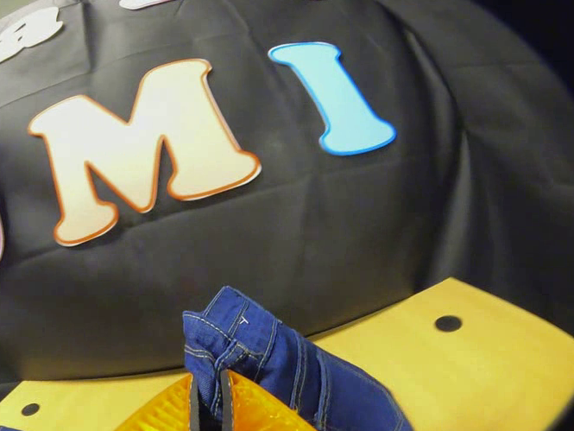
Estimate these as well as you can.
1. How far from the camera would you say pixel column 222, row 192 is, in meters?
0.492 m
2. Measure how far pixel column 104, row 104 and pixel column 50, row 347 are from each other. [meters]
0.674 m
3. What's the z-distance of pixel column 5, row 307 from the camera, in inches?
13.8 in
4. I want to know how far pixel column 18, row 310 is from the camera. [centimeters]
36.7 cm
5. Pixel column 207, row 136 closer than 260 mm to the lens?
nope
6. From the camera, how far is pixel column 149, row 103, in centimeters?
44.9 cm
